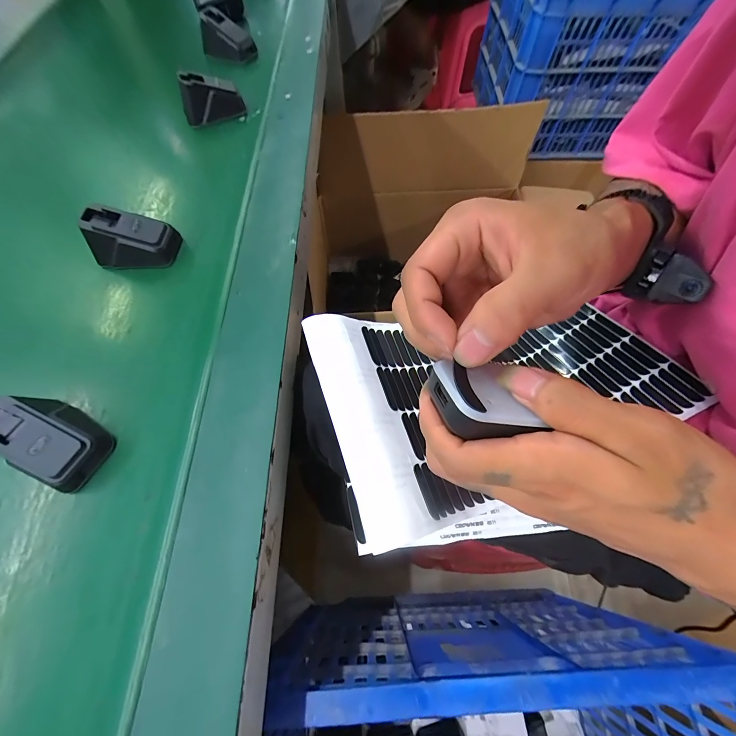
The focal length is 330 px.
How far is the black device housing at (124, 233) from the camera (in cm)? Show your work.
Opposite edges: (78, 225), (181, 247)
Real size ~ 9.2 cm
Apparent size = sqrt((181 - 78)**2 + (247 - 225)**2) = 105 px
Distance = focal length * real size / apparent size = 330 * 9.2 / 105 = 28.9 cm
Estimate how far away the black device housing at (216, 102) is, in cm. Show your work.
Opposite edges: (181, 101), (243, 101)
Real size ~ 7.3 cm
Apparent size = 243 - 181 = 62 px
Distance = focal length * real size / apparent size = 330 * 7.3 / 62 = 38.9 cm
